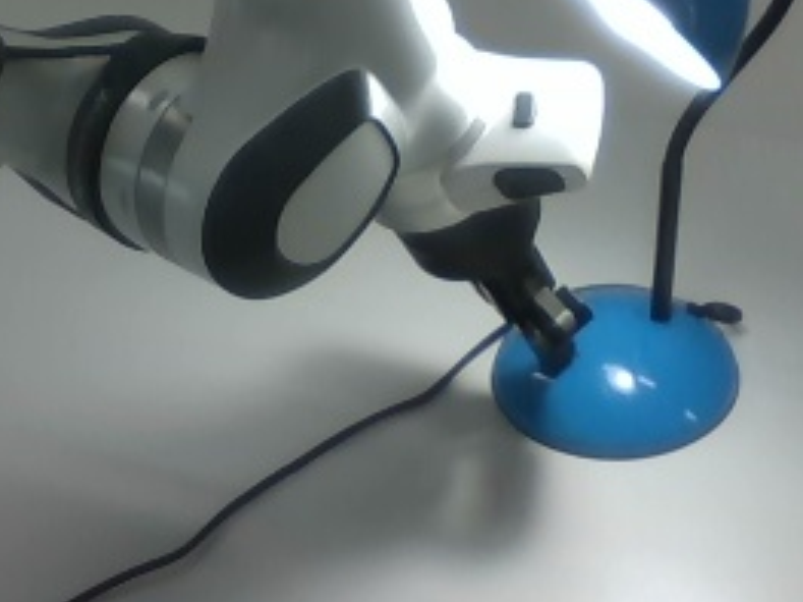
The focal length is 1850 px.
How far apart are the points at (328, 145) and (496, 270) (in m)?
0.182
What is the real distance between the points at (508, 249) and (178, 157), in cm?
21.1
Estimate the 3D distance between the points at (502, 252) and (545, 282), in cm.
4.0
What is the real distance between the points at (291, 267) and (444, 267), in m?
0.155
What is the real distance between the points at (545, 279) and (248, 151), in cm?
23.4
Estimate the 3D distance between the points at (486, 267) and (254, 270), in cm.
17.7
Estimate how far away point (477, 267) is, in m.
0.926
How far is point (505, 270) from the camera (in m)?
0.932
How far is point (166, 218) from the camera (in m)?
0.800
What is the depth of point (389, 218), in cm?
89.6
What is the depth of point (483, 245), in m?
0.915
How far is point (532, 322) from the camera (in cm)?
100.4
